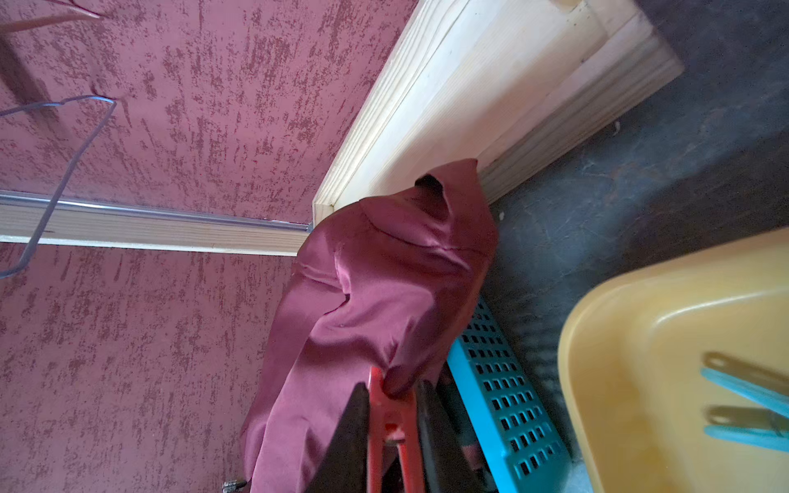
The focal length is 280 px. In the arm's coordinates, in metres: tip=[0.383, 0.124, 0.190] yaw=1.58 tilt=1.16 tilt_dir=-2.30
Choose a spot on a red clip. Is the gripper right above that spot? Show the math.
Red clip: at (393, 415)
Where the gripper would land: (571, 365)
Offset right in the picture ≈ 0.011 m, after correcting for the viewing angle (in raw pixels, the point is left of the landing spot)
Offset up in the picture ≈ 0.000 m
Picture right, in the arm's axes = (cos(yaw), sin(yaw)) = (cos(1.58), sin(1.58)) = (-0.009, 1.000)
Picture up, in the arm's axes = (-sin(yaw), cos(yaw)) = (-1.000, -0.009)
Move = offset right × picture right + offset up × picture up = 0.011 × (-0.009, 1.000) + 0.000 × (-1.000, -0.009) = (0.000, 0.011) m
New position = tip + move = (0.383, 0.124) + (0.000, 0.011) = (0.383, 0.135) m
Distance to move = √(0.000² + 0.011²) = 0.011 m
Lined up (within 0.02 m)? 0.011 < 0.02, so yes
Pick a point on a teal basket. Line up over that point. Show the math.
Teal basket: at (524, 450)
Where the gripper would land: (571, 365)
Offset right in the picture ≈ -0.031 m
Offset up in the picture ≈ -0.051 m
Picture right, in the arm's axes = (cos(yaw), sin(yaw)) = (cos(1.58), sin(1.58)) = (-0.009, 1.000)
Picture up, in the arm's axes = (-sin(yaw), cos(yaw)) = (-1.000, -0.009)
Move = offset right × picture right + offset up × picture up = -0.031 × (-0.009, 1.000) + (-0.051) × (-1.000, -0.009) = (0.051, -0.031) m
New position = tip + move = (0.383, 0.124) + (0.051, -0.031) = (0.434, 0.093) m
Distance to move = √(0.051² + (-0.031)²) = 0.060 m
Lined up to begin with (within 0.02 m)? 0.060 ≥ 0.02, so no
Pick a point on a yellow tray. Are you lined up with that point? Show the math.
Yellow tray: at (694, 312)
Where the gripper would land: (571, 365)
Offset right in the picture ≈ 0.038 m
Offset up in the picture ≈ 0.027 m
Picture right, in the arm's axes = (cos(yaw), sin(yaw)) = (cos(1.58), sin(1.58)) = (-0.009, 1.000)
Picture up, in the arm's axes = (-sin(yaw), cos(yaw)) = (-1.000, -0.009)
Move = offset right × picture right + offset up × picture up = 0.038 × (-0.009, 1.000) + 0.027 × (-1.000, -0.009) = (-0.027, 0.038) m
New position = tip + move = (0.383, 0.124) + (-0.027, 0.038) = (0.356, 0.162) m
Distance to move = √((-0.027)² + 0.038²) = 0.047 m
Lined up (within 0.02 m)? 0.047 ≥ 0.02, so no
